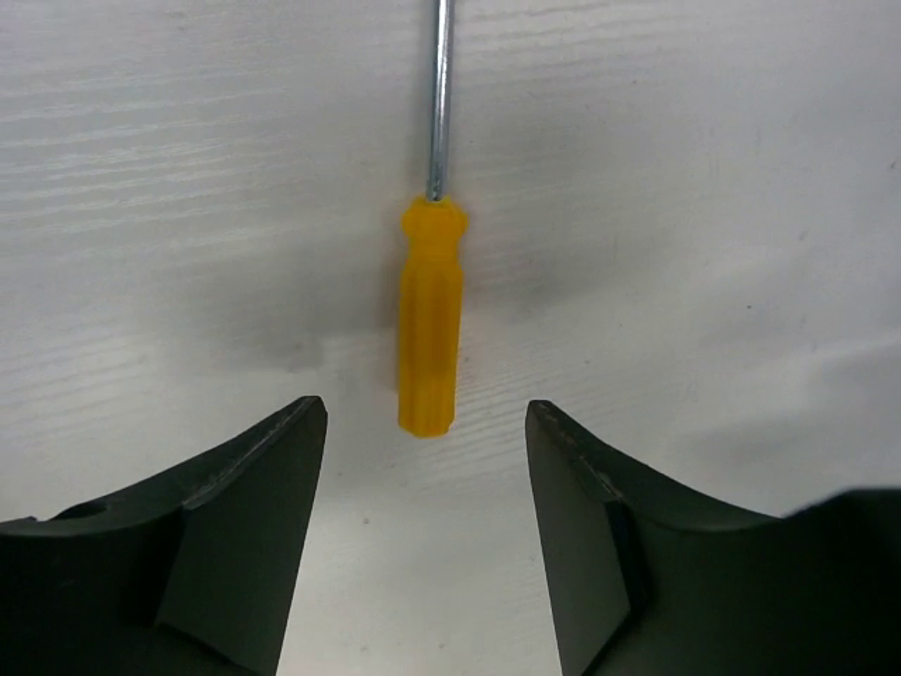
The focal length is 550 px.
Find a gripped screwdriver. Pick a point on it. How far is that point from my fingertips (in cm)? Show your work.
Where the fingertips would meet: pixel (424, 409), depth ≈ 14.9 cm
Gripped screwdriver: pixel (432, 221), depth ≈ 14.2 cm
Ahead = object depth − fingertip depth = 14.2 − 14.9 = -0.7 cm
Right of the fingertips ≈ 0.2 cm
Down from the fingertips ≈ -4.9 cm
Distance = √(ahead² + right² + down²) = √((-0.7)² + 0.2² + (-4.9)²) = 5.0 cm
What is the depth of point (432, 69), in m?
0.133
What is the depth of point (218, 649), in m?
0.083
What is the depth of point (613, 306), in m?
0.179
